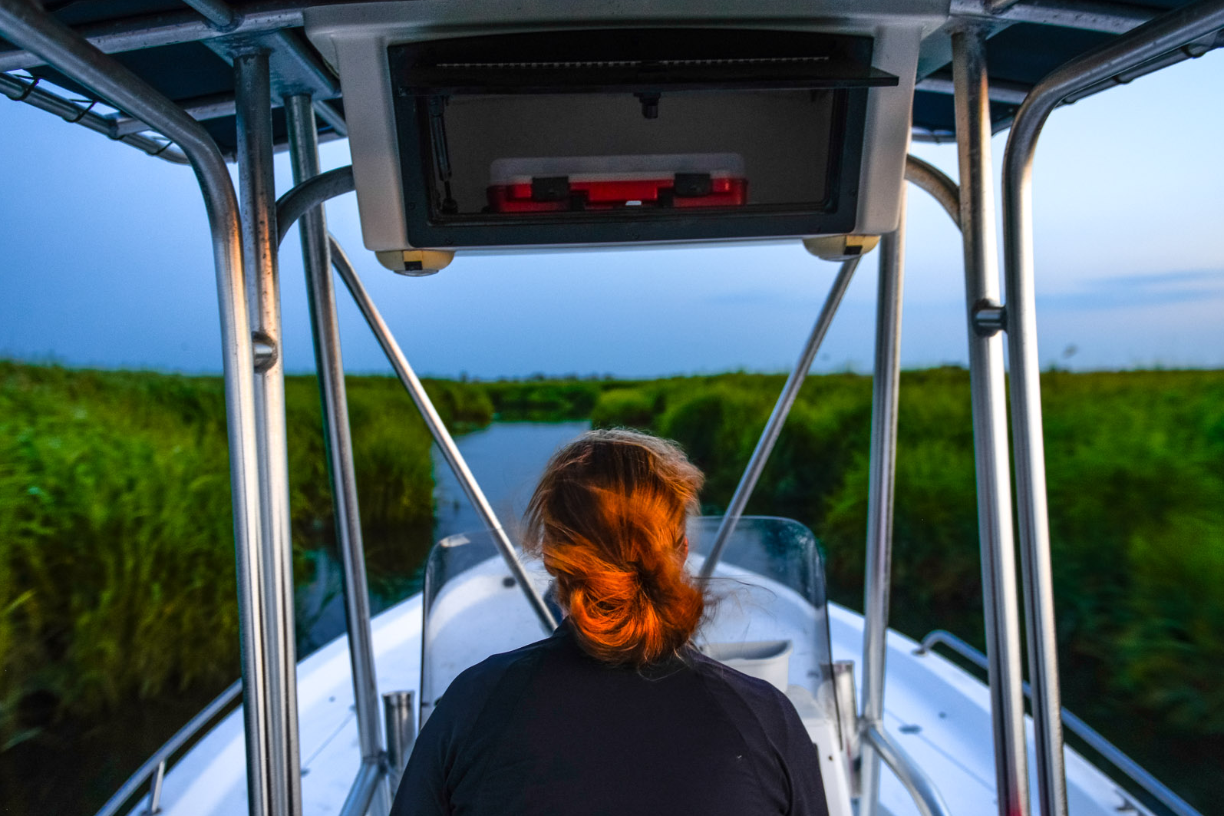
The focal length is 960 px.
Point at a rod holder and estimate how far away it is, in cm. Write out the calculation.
Position in the image: (846, 717)
Edges: (842, 660), (854, 792)
Apparent size = sqrt((854 - 842)**2 + (792 - 660)**2) = 133 px
Actual size ~ 26.2 cm
Depth = focal length * actual size / apparent size = 960 * 26.2 / 133 = 189.1 cm
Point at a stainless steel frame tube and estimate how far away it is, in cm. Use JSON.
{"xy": [988, 431], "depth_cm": 126.2}
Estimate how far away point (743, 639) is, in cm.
183.4
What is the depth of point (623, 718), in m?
1.029
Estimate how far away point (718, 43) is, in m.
1.090
